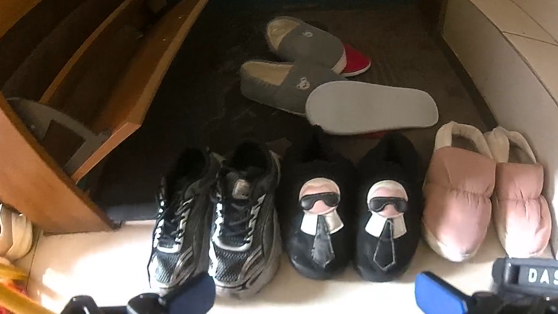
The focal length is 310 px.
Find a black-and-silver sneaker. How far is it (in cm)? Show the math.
Position in the image: (245, 238)
Edge pixels: (241, 297), (254, 142)
Size in pixels = √((254 - 241)² + (297 - 142)²) = 156 px
Physical size ≈ 22.1 cm
Distance from the camera = focal length × physical size / size in pixels = 310 × 22.1 / 156 = 43.9 cm
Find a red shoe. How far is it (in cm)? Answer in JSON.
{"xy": [358, 62], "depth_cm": 64.8}
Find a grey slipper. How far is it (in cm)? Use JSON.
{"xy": [284, 86], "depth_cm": 56.0}
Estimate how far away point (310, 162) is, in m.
0.428
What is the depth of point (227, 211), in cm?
41.2
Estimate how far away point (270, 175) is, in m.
0.424
